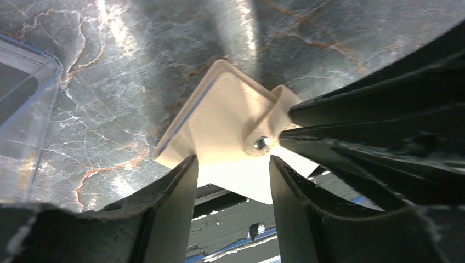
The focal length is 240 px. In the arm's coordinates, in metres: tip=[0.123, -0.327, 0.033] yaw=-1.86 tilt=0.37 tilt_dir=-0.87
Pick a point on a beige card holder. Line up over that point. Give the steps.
Beige card holder: pixel (231, 120)
Where the gripper would land: (231, 155)
Gap right in the image: about 0.001 m
Gap up in the image: about 0.026 m
Image right, in the arm's axes = (cos(yaw), sin(yaw)) = (cos(-1.86), sin(-1.86)) = (-0.285, -0.958)
Image up, in the arm's axes = (-sin(yaw), cos(yaw)) = (0.958, -0.285)
Move = gap right * image right + gap up * image up = 0.001 * (-0.285, -0.958) + 0.026 * (0.958, -0.285) = (0.025, -0.008) m
Goal = tip + move = (0.123, -0.327) + (0.025, -0.008) = (0.148, -0.335) m
Length of the move = sqrt(0.025^2 + (-0.008)^2) = 0.026 m
Lined up already (within 0.02 m)? 0.026 >= 0.02, so no
